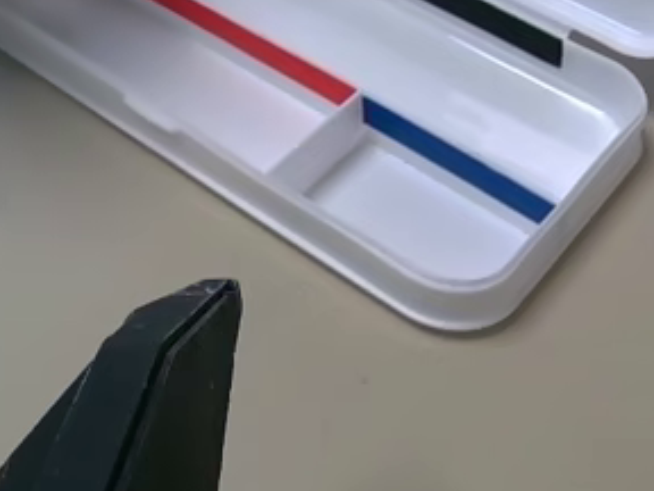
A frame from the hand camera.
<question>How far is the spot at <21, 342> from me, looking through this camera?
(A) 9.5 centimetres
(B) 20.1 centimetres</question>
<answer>B</answer>
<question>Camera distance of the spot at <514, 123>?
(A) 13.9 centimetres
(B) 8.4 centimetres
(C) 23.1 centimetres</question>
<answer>C</answer>
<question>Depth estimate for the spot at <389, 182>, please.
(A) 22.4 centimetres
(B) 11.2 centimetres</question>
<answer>A</answer>
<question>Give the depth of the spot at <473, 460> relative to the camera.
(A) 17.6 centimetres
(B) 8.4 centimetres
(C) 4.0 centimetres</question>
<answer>A</answer>
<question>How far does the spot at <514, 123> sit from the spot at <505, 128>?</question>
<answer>0.3 centimetres</answer>
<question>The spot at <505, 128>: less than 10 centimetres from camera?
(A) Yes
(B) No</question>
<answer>B</answer>
